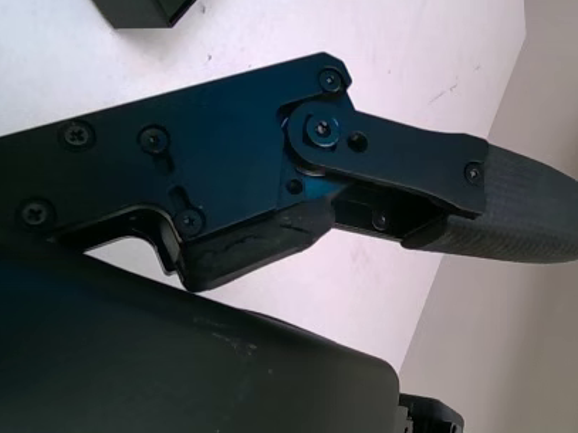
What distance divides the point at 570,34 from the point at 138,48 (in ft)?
4.209

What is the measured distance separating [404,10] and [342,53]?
0.409 feet

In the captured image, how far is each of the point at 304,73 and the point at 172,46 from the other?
0.232 meters

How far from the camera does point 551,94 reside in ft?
3.991

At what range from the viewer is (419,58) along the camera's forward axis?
0.583 m

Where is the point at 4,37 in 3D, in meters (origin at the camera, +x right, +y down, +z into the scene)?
(-0.112, -0.071, 0.237)

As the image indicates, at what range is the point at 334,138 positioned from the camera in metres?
0.089

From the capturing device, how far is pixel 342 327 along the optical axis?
1.746ft

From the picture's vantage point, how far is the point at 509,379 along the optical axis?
0.896 m

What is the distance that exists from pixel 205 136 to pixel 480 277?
1.005m

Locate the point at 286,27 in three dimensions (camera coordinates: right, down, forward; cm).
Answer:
(-0.1, -12.8, 38.4)

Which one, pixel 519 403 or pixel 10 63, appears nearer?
pixel 10 63

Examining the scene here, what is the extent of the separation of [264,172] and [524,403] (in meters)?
0.920

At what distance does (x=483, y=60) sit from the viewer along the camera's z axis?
0.771 meters

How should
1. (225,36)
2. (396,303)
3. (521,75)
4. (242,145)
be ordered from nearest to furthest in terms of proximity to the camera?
1. (242,145)
2. (225,36)
3. (396,303)
4. (521,75)

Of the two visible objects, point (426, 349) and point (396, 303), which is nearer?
point (396, 303)

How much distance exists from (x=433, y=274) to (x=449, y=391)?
0.946 feet

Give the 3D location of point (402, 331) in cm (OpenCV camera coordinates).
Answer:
(14.0, 14.2, 67.8)

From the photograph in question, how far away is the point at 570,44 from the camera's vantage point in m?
1.256

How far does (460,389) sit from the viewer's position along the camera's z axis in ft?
2.991

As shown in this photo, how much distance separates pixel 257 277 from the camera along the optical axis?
15.72 inches

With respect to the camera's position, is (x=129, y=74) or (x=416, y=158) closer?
(x=416, y=158)

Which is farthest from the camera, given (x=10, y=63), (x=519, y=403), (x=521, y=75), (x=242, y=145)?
(x=521, y=75)
